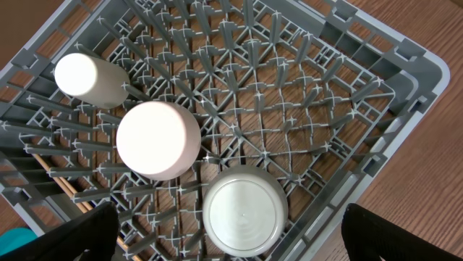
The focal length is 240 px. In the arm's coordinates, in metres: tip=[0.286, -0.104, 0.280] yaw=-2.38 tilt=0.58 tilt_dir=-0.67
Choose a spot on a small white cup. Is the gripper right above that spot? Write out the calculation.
Small white cup: pixel (90, 78)
Going straight down, the gripper lands at: (245, 181)
Offset right in the image ≈ -0.200 m
Offset up in the image ≈ 0.130 m
Image right, in the arm's axes = (cos(yaw), sin(yaw)) = (cos(-2.38), sin(-2.38)) = (-0.724, -0.690)
Image up, in the arm's axes = (-sin(yaw), cos(yaw)) = (0.690, -0.724)
Move = offset right * image right + offset up * image up = -0.200 * (-0.724, -0.690) + 0.130 * (0.690, -0.724) = (0.235, 0.044) m
Target = tip + move = (0.286, -0.104) + (0.235, 0.044) = (0.521, -0.060) m
Distance to move = sqrt(0.235^2 + 0.044^2) = 0.239 m
Lined up (within 0.02 m)? 0.239 >= 0.02, so no
